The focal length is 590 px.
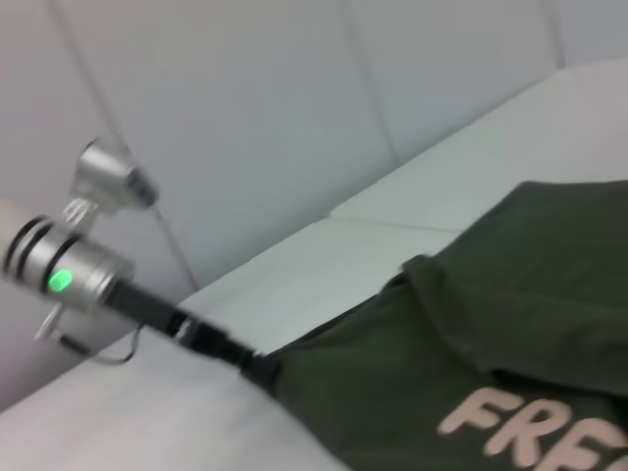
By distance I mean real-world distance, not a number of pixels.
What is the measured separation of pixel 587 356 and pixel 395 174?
23.50 inches

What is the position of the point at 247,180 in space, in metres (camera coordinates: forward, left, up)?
(0.875, 0.107, 0.083)

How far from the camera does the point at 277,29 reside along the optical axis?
0.862m

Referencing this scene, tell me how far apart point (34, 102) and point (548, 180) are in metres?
0.617

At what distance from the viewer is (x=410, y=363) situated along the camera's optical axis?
45.1 centimetres

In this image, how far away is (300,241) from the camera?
2.740 feet

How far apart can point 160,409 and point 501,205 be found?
1.363 ft

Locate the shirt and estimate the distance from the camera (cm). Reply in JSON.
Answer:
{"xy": [530, 295], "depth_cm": 47.4}

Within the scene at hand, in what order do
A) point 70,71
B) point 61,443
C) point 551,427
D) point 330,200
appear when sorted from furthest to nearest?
point 330,200 → point 70,71 → point 61,443 → point 551,427

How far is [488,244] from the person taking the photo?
0.586m

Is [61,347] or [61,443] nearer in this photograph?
[61,443]

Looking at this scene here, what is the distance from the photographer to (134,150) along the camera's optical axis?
795 mm

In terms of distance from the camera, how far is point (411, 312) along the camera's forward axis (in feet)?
1.689

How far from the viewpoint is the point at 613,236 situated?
50.8cm

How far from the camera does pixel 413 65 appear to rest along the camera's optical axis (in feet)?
3.215

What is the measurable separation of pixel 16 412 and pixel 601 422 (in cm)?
62.6

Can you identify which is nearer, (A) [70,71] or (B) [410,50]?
(A) [70,71]

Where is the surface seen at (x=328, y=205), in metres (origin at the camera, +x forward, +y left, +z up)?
(0.947, -0.013, 0.050)
